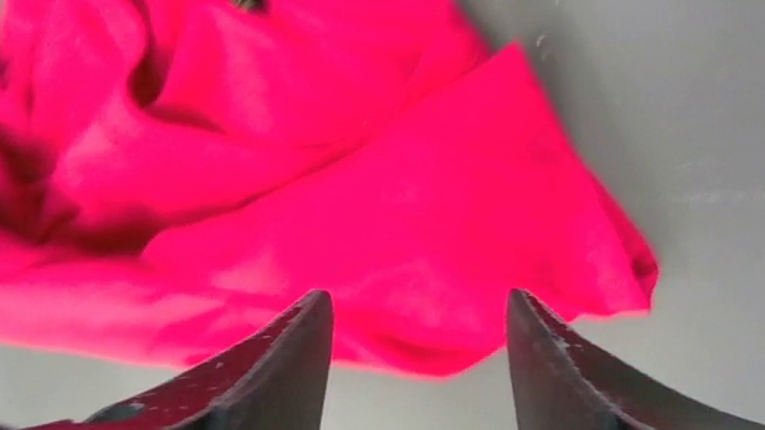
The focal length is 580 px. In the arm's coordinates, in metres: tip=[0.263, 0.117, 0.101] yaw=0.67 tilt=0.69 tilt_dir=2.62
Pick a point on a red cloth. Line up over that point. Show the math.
Red cloth: pixel (189, 159)
Spot straight below the gripper: (480, 229)
Offset right in the image: about -0.129 m
Offset up in the image: about 0.021 m
Image right, in the arm's axes = (cos(yaw), sin(yaw)) = (cos(0.67), sin(0.67)) = (0.784, 0.621)
Image up, in the arm's axes = (-sin(yaw), cos(yaw)) = (-0.621, 0.784)
Move = offset right * image right + offset up * image up = -0.129 * (0.784, 0.621) + 0.021 * (-0.621, 0.784) = (-0.114, -0.064) m
Goal = tip + move = (0.263, 0.117) + (-0.114, -0.064) = (0.149, 0.053) m
Length of the move = sqrt((-0.114)^2 + (-0.064)^2) = 0.131 m
Lined up to begin with (within 0.02 m)? 0.131 >= 0.02, so no
